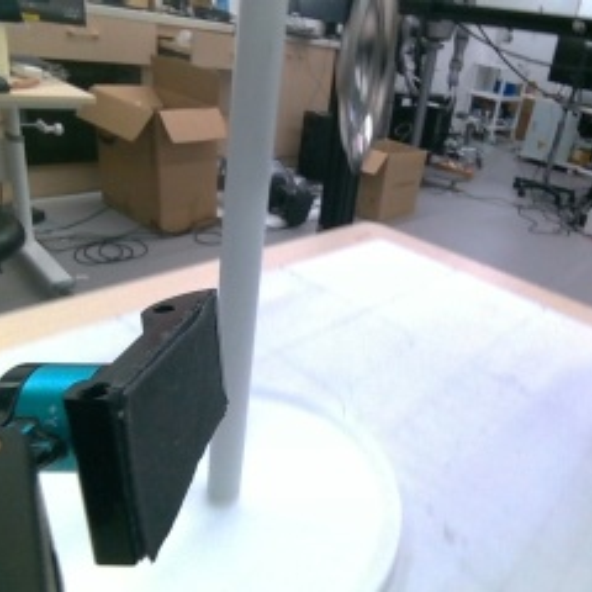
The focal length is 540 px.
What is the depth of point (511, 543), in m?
0.320
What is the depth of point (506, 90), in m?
5.016
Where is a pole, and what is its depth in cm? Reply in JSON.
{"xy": [245, 247], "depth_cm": 23.4}
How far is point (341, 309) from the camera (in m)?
0.563
